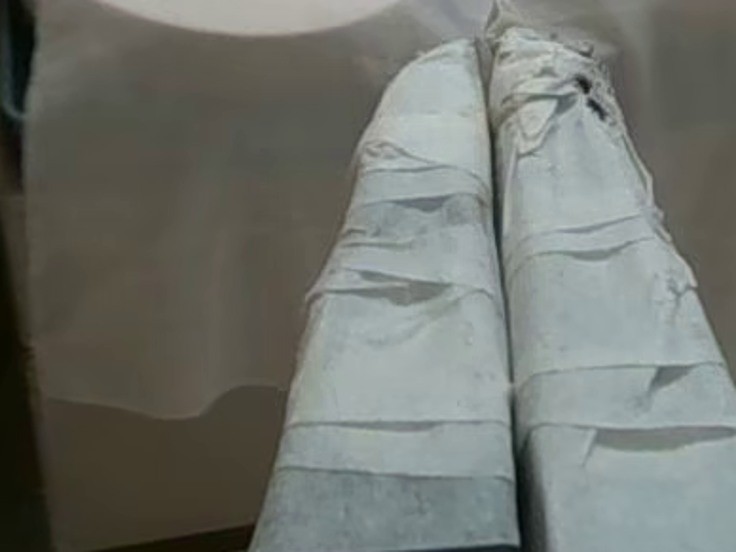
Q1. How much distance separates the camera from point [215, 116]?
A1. Around 62.1 centimeters

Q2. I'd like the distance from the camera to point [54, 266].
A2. Around 66.1 centimeters

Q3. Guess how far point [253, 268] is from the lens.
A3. Around 69.7 centimeters

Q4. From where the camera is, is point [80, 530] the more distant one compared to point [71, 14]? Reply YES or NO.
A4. YES

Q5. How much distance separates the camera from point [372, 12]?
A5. Around 62.6 centimeters

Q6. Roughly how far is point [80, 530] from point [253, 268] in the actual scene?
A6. Around 28.9 centimeters

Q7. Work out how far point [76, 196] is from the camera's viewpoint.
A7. Around 63.2 centimeters

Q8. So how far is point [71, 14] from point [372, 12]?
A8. Around 15.3 centimeters

